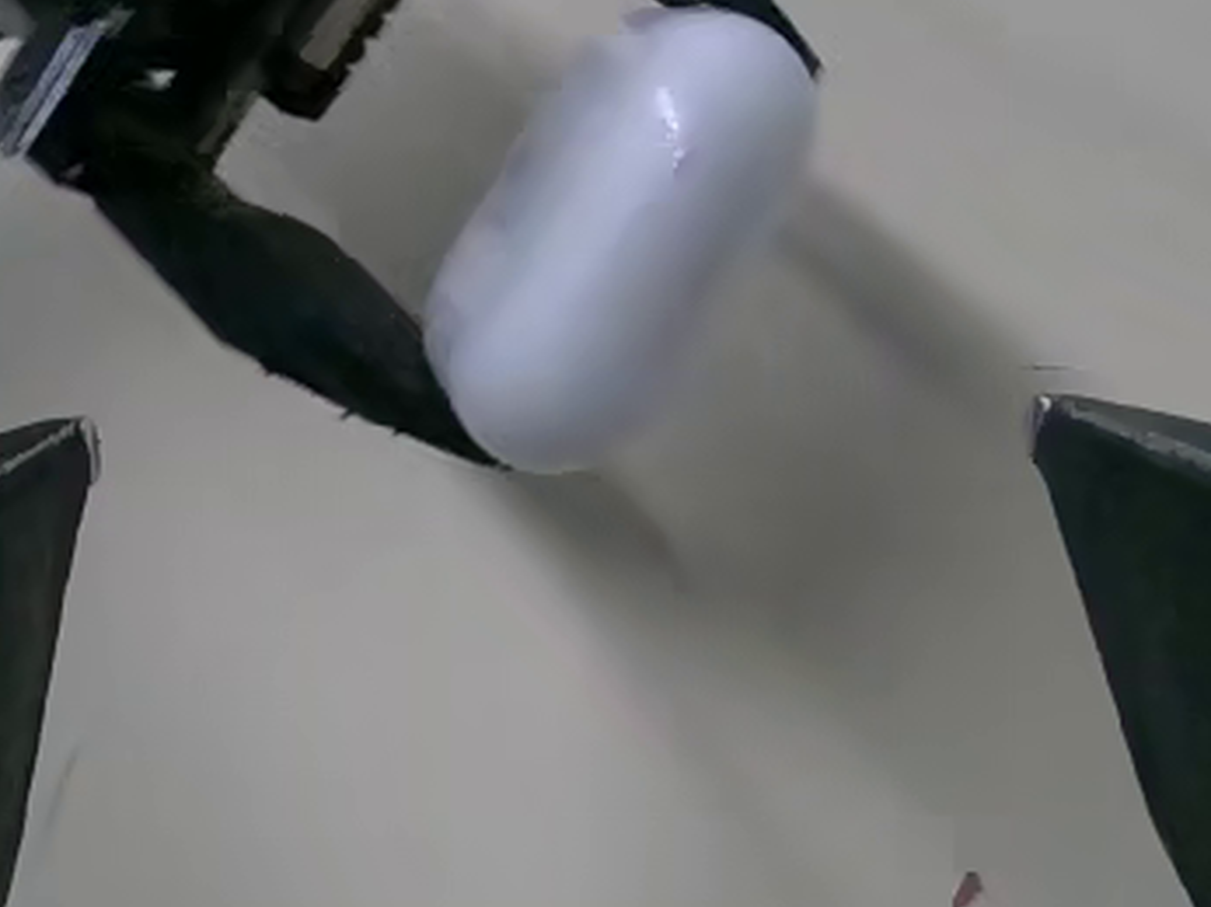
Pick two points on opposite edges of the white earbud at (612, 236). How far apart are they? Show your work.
Physical size ≈ 5.5 cm
Edge pixels: (486, 446), (744, 19)
Size in the image = sqrt((744 - 486)^2 + (446 - 19)^2) = 499 px
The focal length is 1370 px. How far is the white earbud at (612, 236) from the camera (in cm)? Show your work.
Distance = focal length * physical size / size in the image = 1370 * 5.5 / 499 = 15.1 cm
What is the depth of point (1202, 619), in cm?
8.1
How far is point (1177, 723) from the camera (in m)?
0.083
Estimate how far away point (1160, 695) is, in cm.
8.5
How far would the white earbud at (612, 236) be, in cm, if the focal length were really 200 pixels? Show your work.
Distance = focal length * physical size / size in the image = 200 * 5.5 / 499 = 2.2 cm
